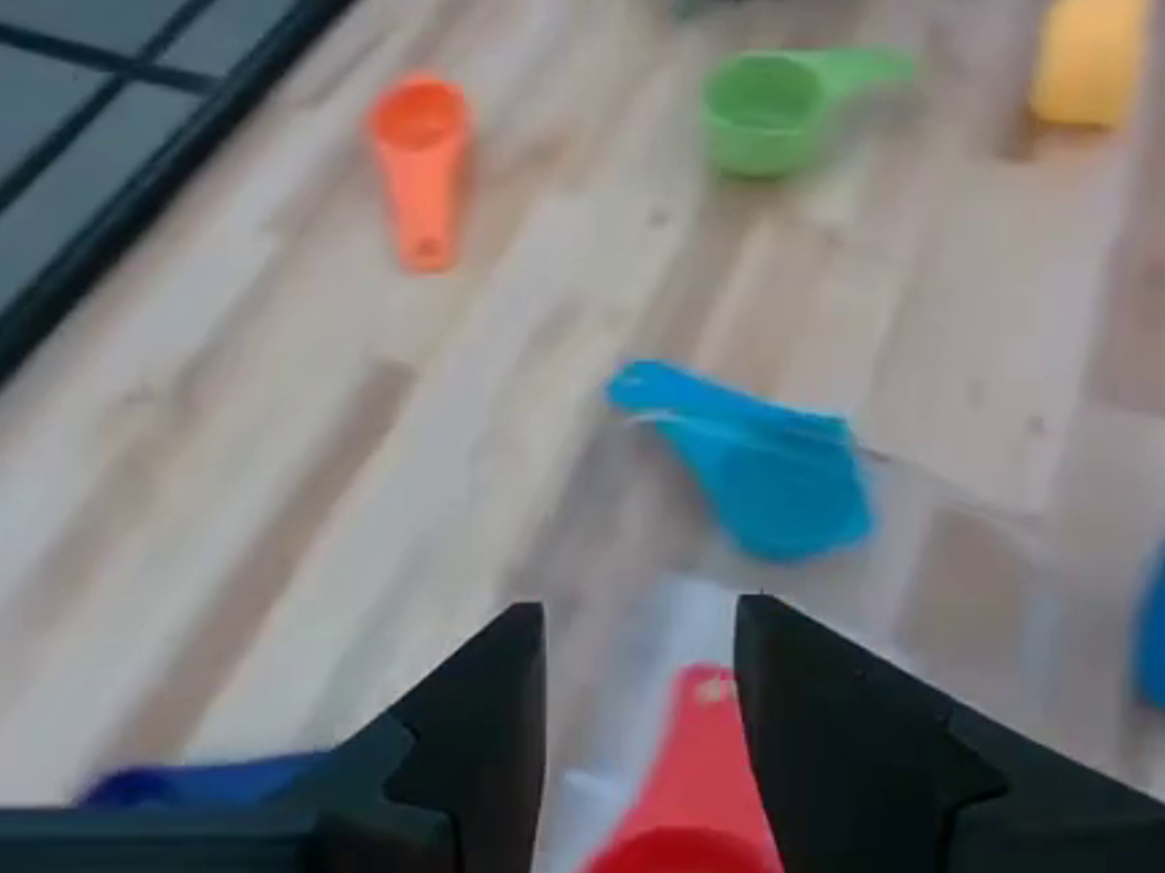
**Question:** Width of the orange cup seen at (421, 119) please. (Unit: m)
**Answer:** 0.048 m

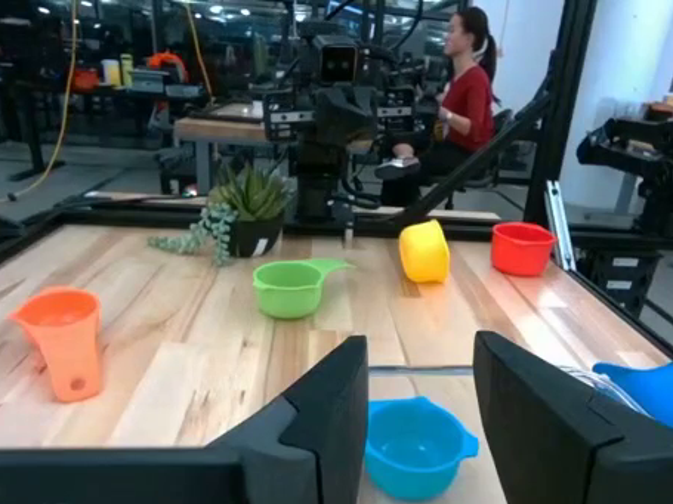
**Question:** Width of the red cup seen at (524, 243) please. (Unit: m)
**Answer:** 0.079 m

